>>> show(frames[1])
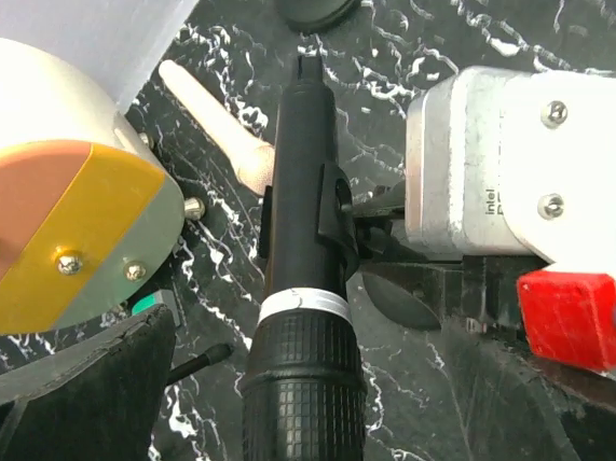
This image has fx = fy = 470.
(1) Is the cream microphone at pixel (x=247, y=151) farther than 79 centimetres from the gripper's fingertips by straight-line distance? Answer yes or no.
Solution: No.
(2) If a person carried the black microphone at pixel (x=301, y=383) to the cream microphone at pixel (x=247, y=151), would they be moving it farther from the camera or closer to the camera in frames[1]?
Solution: Farther.
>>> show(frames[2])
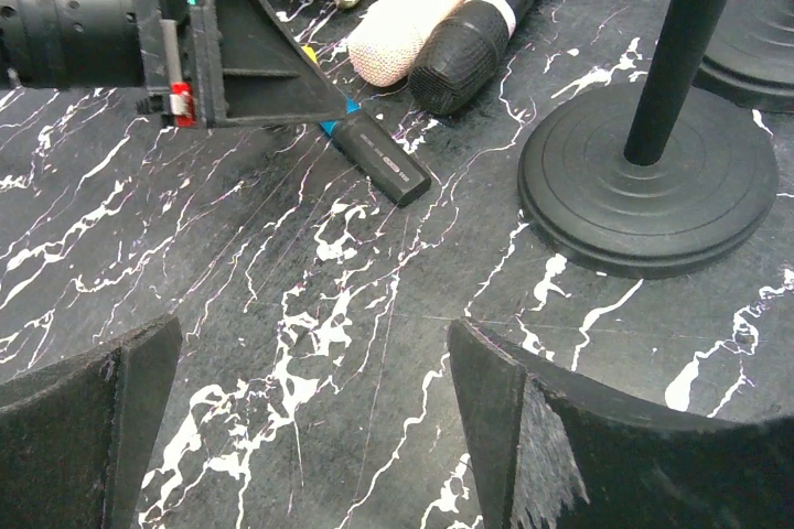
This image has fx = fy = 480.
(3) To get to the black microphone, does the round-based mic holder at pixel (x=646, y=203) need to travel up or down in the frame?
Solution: Up.
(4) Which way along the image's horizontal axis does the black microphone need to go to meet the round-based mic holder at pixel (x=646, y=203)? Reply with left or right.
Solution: Right.
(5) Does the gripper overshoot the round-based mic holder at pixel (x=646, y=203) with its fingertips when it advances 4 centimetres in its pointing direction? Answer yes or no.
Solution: No.
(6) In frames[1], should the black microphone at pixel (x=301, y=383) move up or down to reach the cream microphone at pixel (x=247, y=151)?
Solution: Up.
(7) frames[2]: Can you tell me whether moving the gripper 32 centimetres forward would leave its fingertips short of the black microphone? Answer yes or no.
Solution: No.
